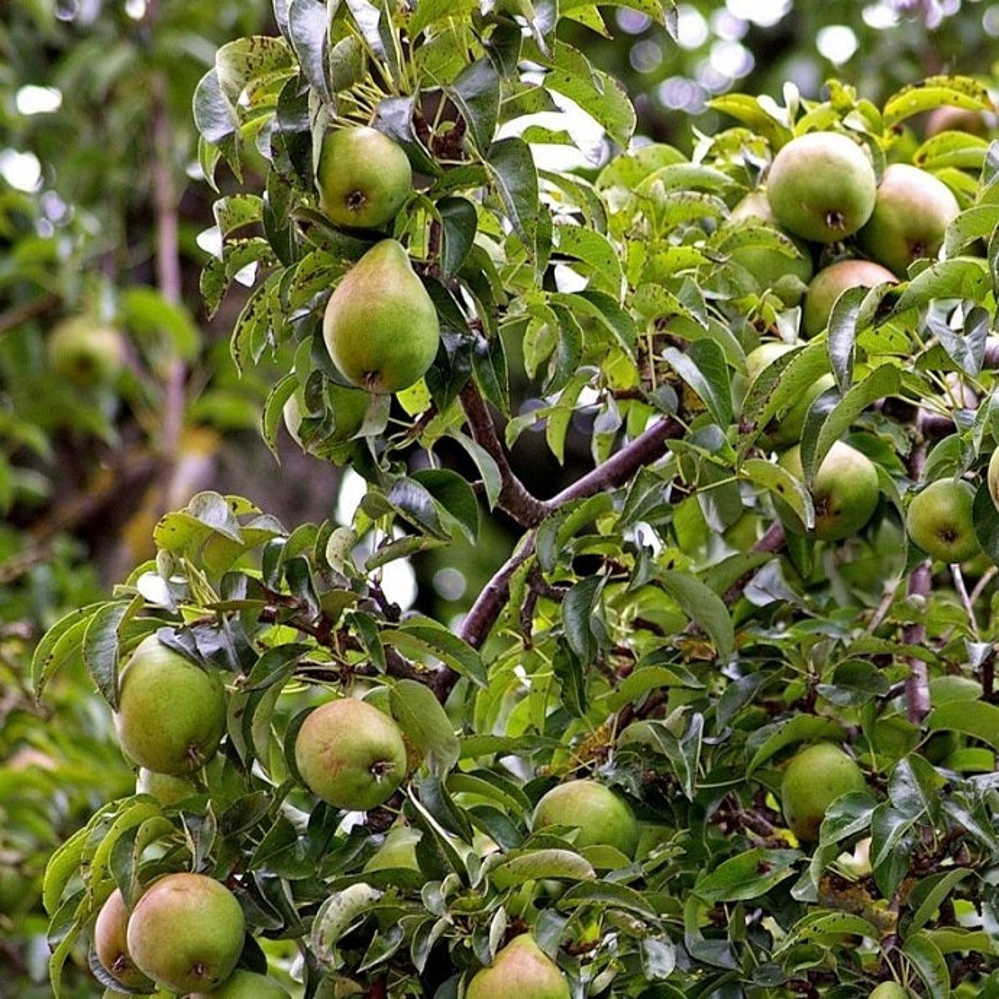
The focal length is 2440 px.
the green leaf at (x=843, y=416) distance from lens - 136 centimetres
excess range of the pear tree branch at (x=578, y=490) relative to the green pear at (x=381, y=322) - 21 centimetres
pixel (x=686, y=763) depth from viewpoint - 137 centimetres
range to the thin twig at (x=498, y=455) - 143 centimetres
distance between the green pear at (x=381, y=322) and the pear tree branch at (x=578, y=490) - 25 centimetres
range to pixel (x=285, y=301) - 135 centimetres
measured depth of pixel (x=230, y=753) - 137 centimetres
